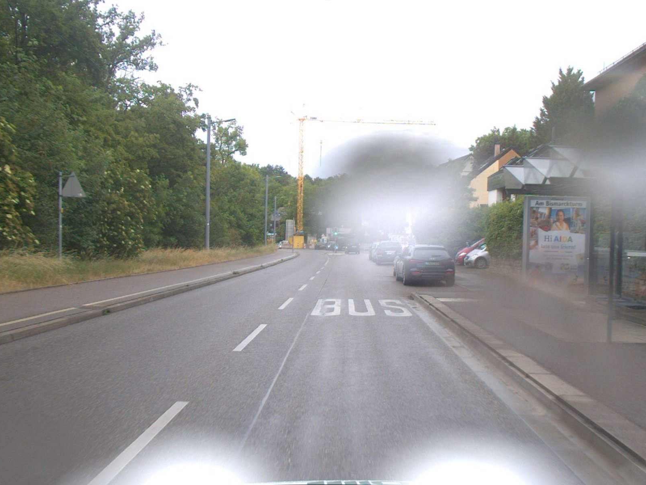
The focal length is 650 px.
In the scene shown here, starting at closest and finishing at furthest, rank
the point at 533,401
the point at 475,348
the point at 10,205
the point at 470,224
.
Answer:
the point at 533,401 < the point at 475,348 < the point at 10,205 < the point at 470,224

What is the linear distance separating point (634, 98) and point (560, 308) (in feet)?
21.0

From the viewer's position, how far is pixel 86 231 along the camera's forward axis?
2506cm

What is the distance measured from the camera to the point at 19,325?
33.6 feet

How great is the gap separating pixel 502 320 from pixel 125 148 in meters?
29.0

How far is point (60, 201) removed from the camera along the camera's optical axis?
22629 mm

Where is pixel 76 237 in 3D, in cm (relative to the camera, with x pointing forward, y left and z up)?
(2475, 936, 17)

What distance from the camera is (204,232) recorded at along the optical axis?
4203cm

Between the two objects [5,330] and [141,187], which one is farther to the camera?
[141,187]

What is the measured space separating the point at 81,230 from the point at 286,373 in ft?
64.6

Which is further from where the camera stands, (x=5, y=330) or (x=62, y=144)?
(x=62, y=144)

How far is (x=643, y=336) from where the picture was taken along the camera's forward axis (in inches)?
384

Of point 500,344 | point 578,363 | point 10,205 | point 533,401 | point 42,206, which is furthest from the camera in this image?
point 42,206

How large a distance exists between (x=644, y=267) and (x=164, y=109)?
33.4 meters

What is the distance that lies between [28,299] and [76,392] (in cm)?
891

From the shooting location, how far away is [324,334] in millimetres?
10976

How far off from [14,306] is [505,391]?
9811 millimetres

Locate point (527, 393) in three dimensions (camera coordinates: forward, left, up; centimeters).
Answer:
(668, -209, -147)

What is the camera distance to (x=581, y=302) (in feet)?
42.5

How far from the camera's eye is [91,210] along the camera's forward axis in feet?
83.4

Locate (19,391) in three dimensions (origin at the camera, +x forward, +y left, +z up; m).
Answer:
(6.34, 2.94, -1.38)

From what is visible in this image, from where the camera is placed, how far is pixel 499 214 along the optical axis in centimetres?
2977

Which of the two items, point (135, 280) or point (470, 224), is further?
point (470, 224)
